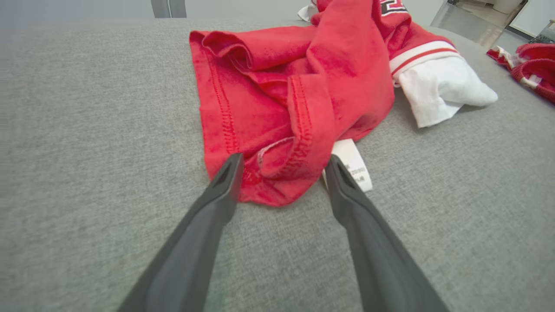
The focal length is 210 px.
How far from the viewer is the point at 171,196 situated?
0.316ft

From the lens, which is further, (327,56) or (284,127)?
(327,56)

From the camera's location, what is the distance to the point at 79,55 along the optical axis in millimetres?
157

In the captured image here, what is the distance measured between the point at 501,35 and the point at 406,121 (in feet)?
12.853

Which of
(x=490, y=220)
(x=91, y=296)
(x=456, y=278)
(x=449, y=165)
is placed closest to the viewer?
(x=91, y=296)

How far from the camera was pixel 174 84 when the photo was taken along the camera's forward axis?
0.483 feet

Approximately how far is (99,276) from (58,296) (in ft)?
0.045

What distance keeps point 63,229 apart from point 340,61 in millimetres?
173

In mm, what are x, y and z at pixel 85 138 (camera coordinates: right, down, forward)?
(-102, -6, 108)

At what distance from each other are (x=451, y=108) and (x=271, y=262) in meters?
0.177

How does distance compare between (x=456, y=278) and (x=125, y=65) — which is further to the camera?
(x=125, y=65)

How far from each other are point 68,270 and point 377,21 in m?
0.244

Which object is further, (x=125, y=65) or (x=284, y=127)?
(x=125, y=65)

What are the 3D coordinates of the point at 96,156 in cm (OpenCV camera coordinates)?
(-9.0, 0.4, 10.3)

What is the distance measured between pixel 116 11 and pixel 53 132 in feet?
1.678

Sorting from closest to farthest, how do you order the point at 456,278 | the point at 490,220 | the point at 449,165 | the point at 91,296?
the point at 91,296 < the point at 456,278 < the point at 490,220 < the point at 449,165

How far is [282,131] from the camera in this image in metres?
0.120

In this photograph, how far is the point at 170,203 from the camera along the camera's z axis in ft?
0.310

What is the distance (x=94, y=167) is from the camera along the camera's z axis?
9.9cm

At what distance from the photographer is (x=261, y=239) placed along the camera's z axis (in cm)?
9.2

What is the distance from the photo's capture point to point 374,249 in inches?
2.44

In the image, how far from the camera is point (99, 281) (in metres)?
0.073

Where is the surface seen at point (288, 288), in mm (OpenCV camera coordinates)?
(4, 55, 83)
